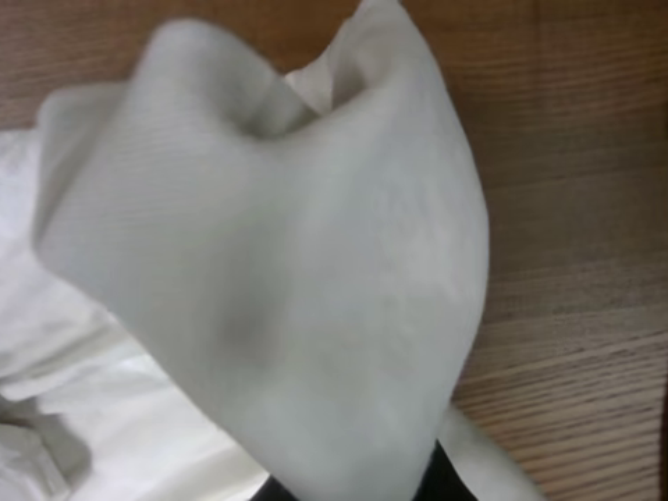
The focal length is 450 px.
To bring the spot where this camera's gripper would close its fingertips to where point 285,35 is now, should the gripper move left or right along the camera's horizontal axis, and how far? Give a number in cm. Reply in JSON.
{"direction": "left", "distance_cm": 2.8}

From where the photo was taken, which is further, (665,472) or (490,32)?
(665,472)

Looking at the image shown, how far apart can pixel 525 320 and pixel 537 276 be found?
2.4cm

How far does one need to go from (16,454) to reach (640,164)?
0.330 meters

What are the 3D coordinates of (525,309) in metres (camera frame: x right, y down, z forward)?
(0.098, 0.030, 0.225)

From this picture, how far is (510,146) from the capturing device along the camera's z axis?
0.687 feet

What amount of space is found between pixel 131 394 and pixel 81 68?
0.482 ft

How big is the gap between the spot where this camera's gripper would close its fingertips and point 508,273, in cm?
15.2

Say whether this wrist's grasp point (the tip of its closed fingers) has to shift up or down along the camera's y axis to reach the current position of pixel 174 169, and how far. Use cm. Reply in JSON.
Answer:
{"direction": "up", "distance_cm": 5.6}

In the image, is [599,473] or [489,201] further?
[599,473]

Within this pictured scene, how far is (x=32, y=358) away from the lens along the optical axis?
0.690 ft

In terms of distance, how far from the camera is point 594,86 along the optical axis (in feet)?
0.672

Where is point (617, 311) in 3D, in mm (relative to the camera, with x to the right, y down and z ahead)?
(150, 32, 226)

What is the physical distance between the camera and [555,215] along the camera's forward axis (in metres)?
0.216

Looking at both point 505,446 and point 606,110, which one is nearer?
point 606,110

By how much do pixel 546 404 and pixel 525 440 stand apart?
0.023 metres

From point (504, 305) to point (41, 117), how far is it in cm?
22.7

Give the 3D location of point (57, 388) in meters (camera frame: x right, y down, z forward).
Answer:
(-0.126, 0.064, 0.216)

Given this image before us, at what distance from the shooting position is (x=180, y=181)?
120mm

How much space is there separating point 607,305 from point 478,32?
0.152 metres

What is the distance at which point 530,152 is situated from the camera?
0.210m

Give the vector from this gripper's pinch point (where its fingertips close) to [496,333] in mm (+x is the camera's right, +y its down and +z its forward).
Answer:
(76, 8, 132)

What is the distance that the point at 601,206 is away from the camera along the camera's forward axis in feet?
0.708

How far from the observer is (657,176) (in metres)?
0.214

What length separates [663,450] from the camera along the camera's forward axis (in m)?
0.243
